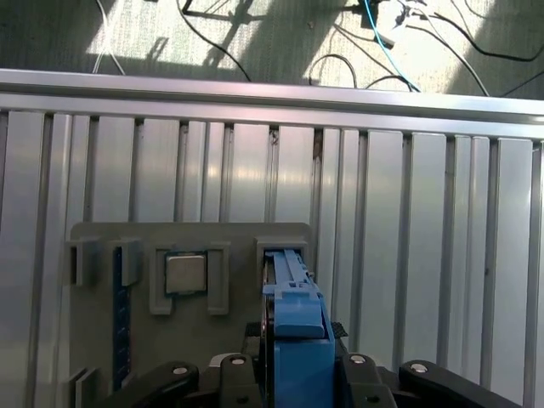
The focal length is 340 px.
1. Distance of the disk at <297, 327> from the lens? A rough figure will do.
The depth is 12 centimetres.
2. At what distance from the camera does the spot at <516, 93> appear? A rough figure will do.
The spot at <516, 93> sits about 118 centimetres away.
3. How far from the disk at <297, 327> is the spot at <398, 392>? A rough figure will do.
Roughly 4 centimetres.
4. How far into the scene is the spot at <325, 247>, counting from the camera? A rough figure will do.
The depth is 30 centimetres.
